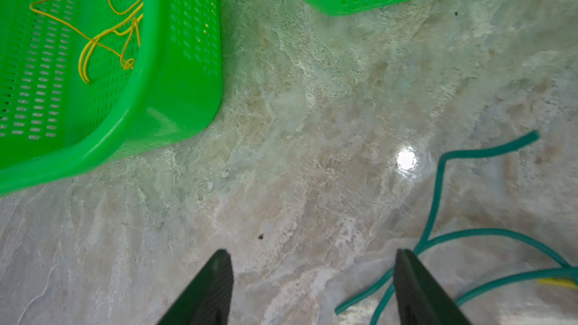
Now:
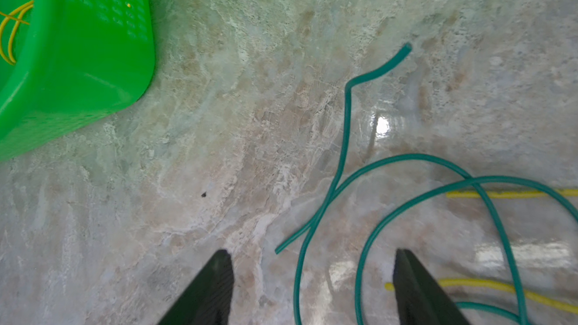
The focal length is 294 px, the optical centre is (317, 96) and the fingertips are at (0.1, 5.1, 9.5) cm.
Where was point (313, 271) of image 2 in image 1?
out of view
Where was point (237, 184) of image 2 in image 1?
[297, 231]
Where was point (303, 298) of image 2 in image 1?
out of view
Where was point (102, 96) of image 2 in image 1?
[174, 128]
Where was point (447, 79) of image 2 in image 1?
[536, 150]
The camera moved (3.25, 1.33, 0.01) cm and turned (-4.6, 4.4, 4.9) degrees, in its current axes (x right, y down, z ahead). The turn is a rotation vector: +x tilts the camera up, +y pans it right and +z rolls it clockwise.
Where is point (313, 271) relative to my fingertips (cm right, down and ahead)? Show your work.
In image 1: out of view, so can't triangulate
Estimated depth ≈ 17.6 cm
Right of the camera ≈ -0.2 cm
Down from the camera ≈ 9.8 cm
From the fingertips = (right, down, depth) − fingertips = (-0.2, 9.8, 17.6) − (0.1, 5.1, 9.5) = (-0.3, 4.7, 8.1) cm
Between the fingers? no
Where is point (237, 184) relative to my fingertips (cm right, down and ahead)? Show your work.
In image 1: (297, 231)
Lens distortion: small
Corrected for the turn = (297, 231) rotated by (4.6, -4.4, -4.9) degrees = (286, 206)
Shift in x = 286 − 237 = 49 px
Pixels from centre = 286 − 317 = -31 px
Depth = (focal length × move right − pixels from centre × move ahead) / shift = (294 × 3.25 − (-31) × 0.01) / 49 = (955.5 − (-0.31)) / 49 = 955.81 / 49 = 19.5 cm
Right of the camera ≈ -5.3 cm
Down from the camera ≈ 5.4 cm
From the fingertips = (right, down, depth) − fingertips = (-5.3, 5.4, 19.5) − (0.1, 5.1, 9.5) = (-5.4, 0.3, 10.0) cm
Between the fingers? no
